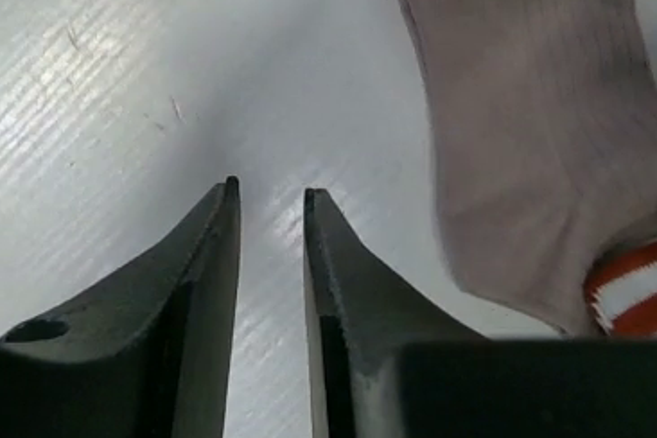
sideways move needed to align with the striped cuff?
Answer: right by 126 mm
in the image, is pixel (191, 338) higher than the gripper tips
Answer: no
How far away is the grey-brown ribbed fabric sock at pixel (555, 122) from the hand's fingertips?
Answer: 145 mm
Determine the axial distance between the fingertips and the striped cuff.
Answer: 27 mm
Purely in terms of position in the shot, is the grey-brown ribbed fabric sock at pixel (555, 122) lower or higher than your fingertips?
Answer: higher
